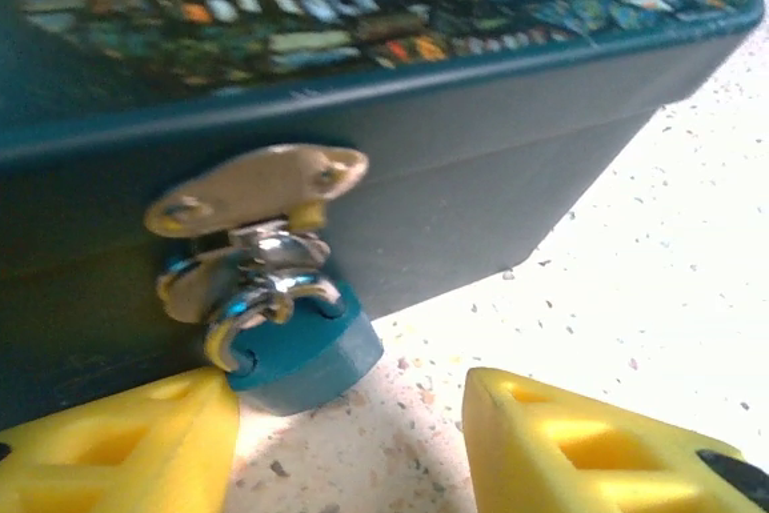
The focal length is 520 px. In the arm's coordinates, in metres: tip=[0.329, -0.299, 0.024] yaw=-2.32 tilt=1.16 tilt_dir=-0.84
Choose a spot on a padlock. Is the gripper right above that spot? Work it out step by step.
Padlock: pixel (291, 335)
Going straight down, the gripper lands at: (349, 395)
Gap right in the picture ~ -0.012 m
Gap up in the picture ~ 0.004 m
Picture right, in the arm's axes = (cos(yaw), sin(yaw)) = (cos(-2.32), sin(-2.32)) = (-0.681, -0.732)
Picture up, in the arm's axes = (-sin(yaw), cos(yaw)) = (0.732, -0.681)
Move = gap right * picture right + gap up * picture up = -0.012 * (-0.681, -0.732) + 0.004 * (0.732, -0.681) = (0.011, 0.006) m
Target = tip + move = (0.329, -0.299) + (0.011, 0.006) = (0.340, -0.293) m
Length of the move = sqrt(0.011**2 + 0.006**2) = 0.013 m
Lined up (within 0.02 m)? 0.013 < 0.02, so yes
